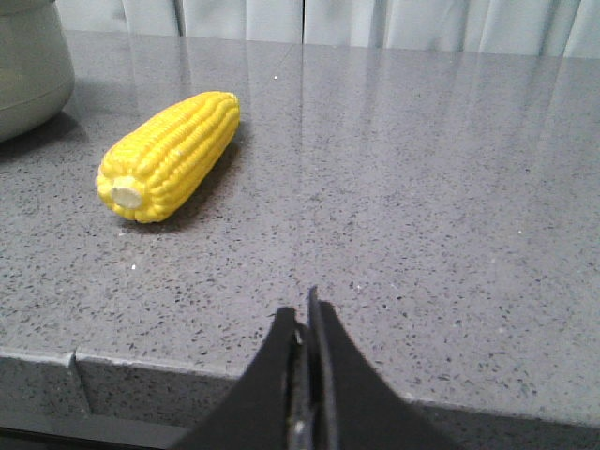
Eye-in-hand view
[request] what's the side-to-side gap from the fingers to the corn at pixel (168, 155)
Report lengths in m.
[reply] About 0.077 m left.
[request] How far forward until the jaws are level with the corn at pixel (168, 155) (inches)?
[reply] 6.2 in.
